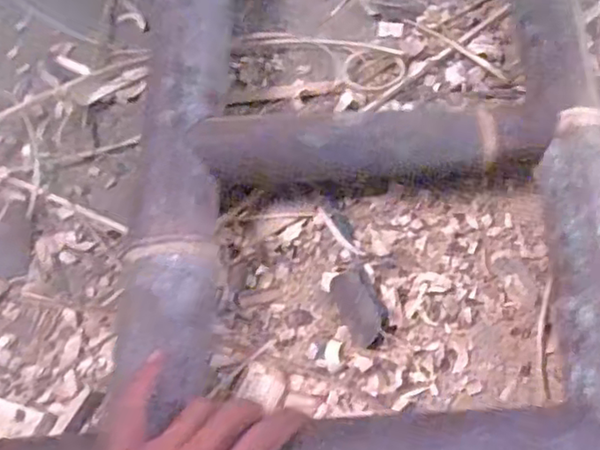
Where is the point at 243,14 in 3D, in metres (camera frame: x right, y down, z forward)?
(-0.056, -0.214, 0.646)

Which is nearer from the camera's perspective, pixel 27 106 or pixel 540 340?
pixel 540 340

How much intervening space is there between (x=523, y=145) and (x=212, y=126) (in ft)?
0.832

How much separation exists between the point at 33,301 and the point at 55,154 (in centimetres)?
13.4

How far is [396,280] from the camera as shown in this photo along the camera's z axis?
21.15 inches

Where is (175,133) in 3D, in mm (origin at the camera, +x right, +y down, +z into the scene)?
(-95, -74, 525)

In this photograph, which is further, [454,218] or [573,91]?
[454,218]

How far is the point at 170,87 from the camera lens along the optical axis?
54.0 cm

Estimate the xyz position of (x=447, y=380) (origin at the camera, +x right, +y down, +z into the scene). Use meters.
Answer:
(0.122, 0.127, 0.516)

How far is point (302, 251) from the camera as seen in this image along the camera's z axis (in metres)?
0.561

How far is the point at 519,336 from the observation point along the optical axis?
1.691 ft

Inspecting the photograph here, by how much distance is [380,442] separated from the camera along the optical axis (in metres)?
0.435

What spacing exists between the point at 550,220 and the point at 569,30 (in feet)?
0.593

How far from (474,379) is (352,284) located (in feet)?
0.417

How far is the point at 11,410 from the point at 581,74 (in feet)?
1.735

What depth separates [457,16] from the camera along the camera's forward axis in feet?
2.008

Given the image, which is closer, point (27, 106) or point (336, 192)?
point (336, 192)

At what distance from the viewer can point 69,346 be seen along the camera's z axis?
22.28 inches

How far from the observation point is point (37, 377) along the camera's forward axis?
0.563 metres

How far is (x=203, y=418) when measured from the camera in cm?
44.7

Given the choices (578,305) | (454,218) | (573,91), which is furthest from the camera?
(454,218)

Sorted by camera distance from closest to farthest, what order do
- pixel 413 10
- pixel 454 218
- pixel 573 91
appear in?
pixel 573 91 < pixel 454 218 < pixel 413 10

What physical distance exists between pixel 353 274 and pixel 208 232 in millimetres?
122
